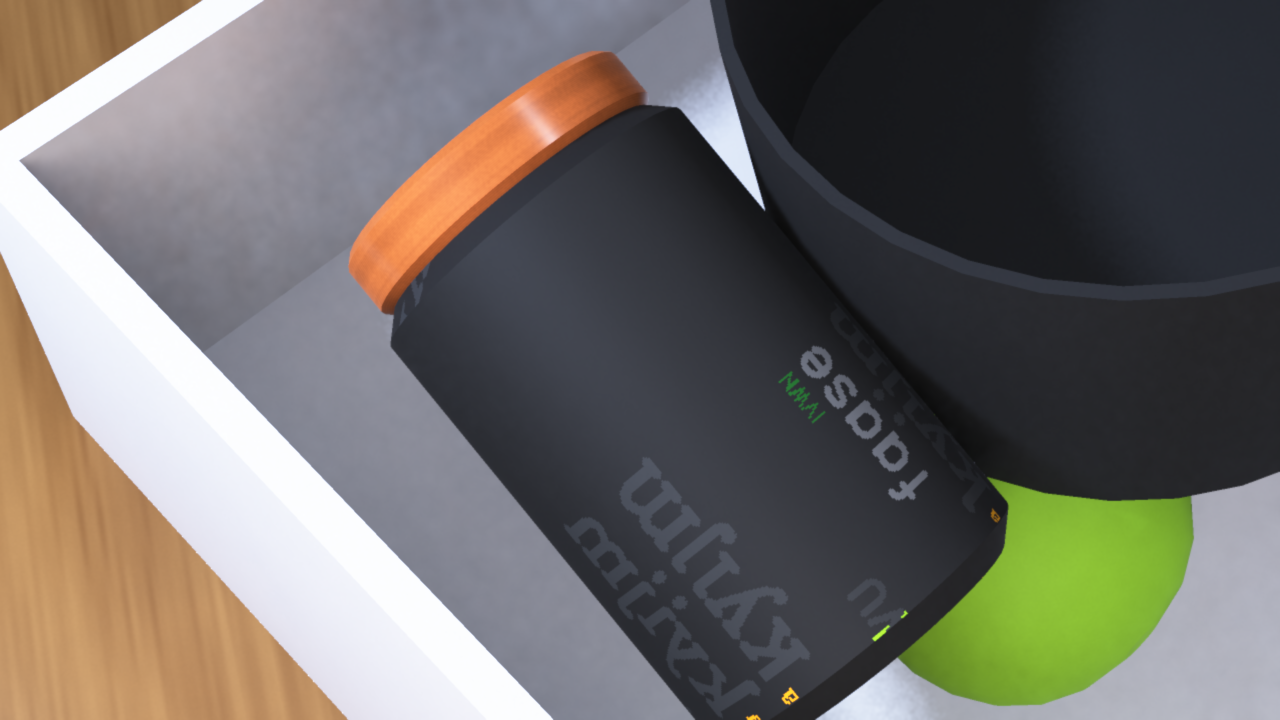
| distance point [944, 393] to the jar at [677, 397] | 2.7 inches |
| estimated depth of point [1118, 670] | 20.8 inches |
| the jar at [677, 397] depth from viewpoint | 15.6 inches |
| shallower of point [1243, 150] and point [726, 96] | point [1243, 150] |
| depth excess of point [73, 460] over point [944, 393] | 4.7 inches |
| depth of point [212, 45] | 18.8 inches |
| point [623, 105] depth (from camera) | 16.6 inches |
